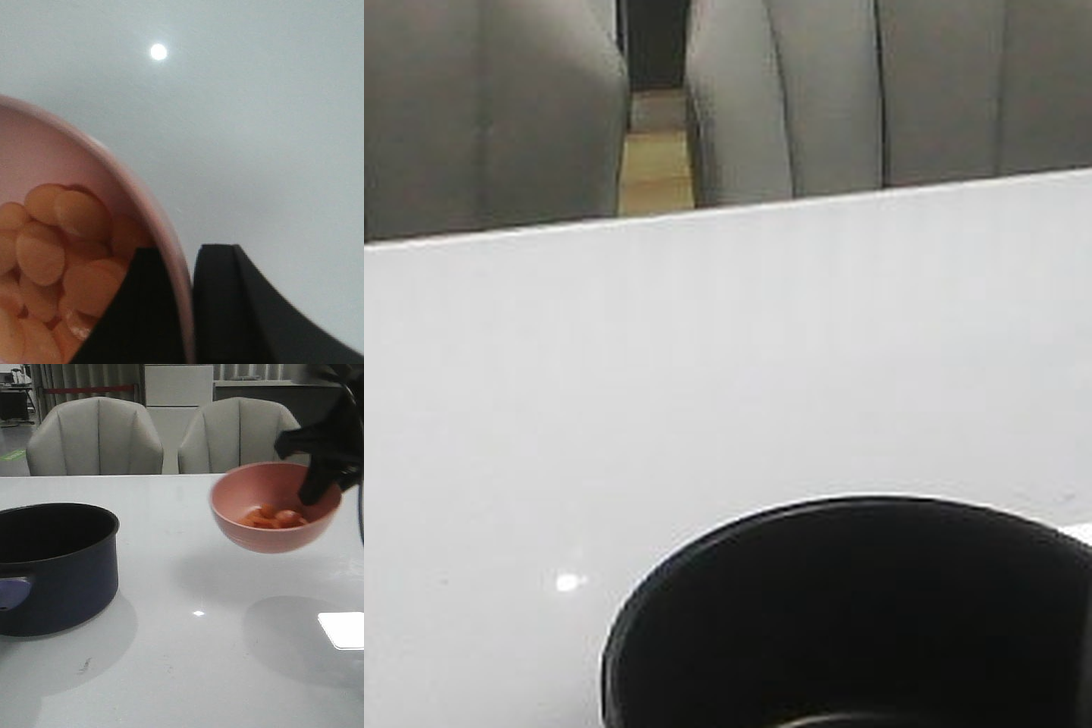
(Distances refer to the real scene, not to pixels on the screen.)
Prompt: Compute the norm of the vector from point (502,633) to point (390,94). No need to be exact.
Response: 35 inches

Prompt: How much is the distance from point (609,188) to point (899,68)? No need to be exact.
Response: 14 inches

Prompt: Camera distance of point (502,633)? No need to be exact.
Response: 21 inches

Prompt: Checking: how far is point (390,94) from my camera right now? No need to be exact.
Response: 51 inches

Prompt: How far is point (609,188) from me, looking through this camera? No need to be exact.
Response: 51 inches

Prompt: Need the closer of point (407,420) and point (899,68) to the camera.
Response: point (407,420)

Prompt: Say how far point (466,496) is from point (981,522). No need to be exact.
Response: 11 inches

